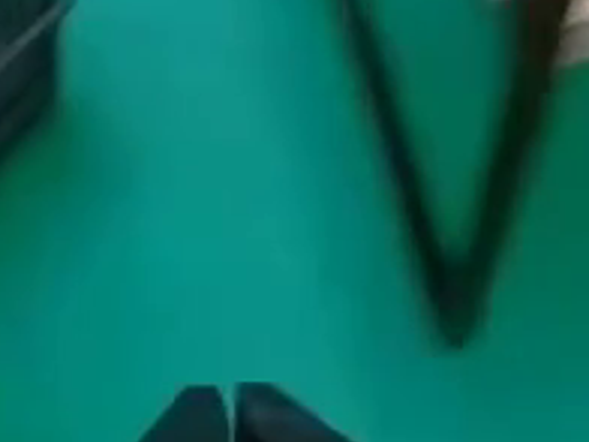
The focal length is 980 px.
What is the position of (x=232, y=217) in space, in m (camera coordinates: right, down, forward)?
(-0.020, -0.001, 0.305)

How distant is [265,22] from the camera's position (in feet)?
1.111

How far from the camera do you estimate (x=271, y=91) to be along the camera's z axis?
1.069ft

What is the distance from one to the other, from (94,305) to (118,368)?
0.073 feet

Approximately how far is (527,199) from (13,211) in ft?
0.523

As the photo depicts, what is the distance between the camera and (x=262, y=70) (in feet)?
1.081

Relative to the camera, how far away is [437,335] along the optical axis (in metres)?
0.285

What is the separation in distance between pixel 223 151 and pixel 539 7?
0.181m

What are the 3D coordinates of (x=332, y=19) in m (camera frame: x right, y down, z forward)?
(0.011, -0.068, 0.337)

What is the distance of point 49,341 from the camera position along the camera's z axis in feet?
0.952

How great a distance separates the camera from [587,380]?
0.910 feet

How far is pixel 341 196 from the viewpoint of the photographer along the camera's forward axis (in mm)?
307

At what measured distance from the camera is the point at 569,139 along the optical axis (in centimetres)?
31.1

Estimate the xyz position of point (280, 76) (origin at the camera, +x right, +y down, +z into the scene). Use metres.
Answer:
(-0.006, -0.047, 0.328)

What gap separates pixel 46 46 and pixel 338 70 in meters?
0.096

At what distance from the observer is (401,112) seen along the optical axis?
0.313m

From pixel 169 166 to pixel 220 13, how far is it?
6.2 centimetres
